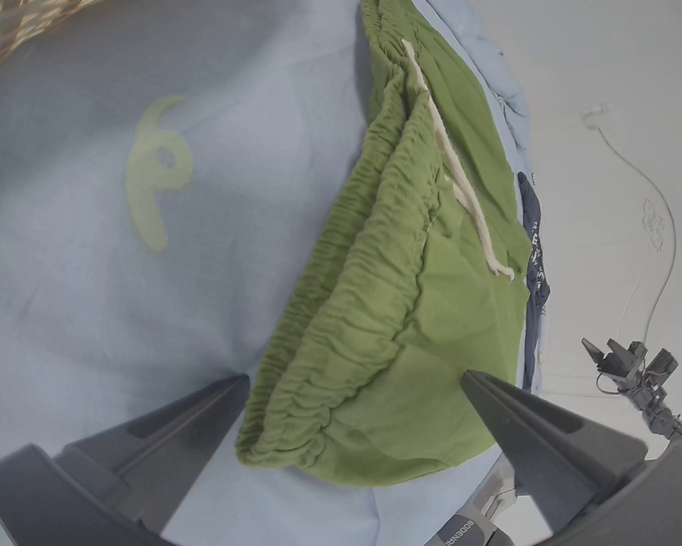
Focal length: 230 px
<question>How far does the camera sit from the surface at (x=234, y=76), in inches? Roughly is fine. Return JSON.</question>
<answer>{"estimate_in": 3}</answer>
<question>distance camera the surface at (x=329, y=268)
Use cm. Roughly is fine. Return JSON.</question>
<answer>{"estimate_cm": 9}</answer>
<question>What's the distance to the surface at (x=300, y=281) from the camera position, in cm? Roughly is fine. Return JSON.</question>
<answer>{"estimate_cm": 9}</answer>
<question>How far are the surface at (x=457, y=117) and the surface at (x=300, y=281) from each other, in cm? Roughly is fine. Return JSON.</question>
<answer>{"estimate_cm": 16}</answer>
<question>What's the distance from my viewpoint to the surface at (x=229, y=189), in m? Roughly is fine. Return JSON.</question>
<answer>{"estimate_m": 0.08}</answer>
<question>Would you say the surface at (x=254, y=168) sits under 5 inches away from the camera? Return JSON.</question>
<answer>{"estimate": true}</answer>
